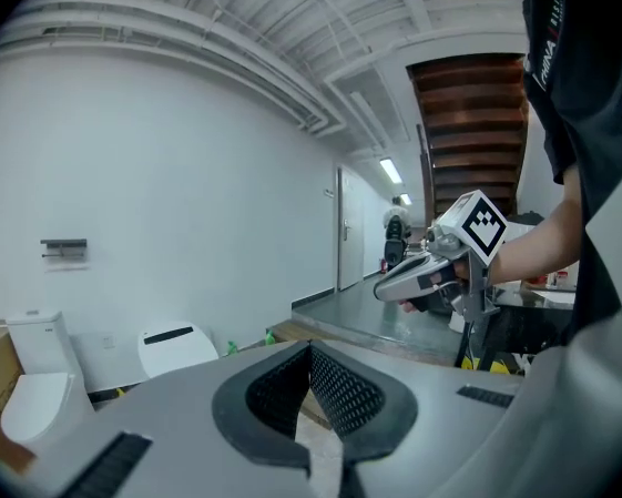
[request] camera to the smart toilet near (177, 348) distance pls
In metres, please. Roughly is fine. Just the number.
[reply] 0.7
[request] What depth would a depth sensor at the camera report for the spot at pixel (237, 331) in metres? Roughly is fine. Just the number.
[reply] 1.3
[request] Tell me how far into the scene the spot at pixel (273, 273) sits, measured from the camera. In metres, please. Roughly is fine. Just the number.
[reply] 1.6
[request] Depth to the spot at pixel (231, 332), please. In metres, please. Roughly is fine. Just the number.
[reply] 1.3
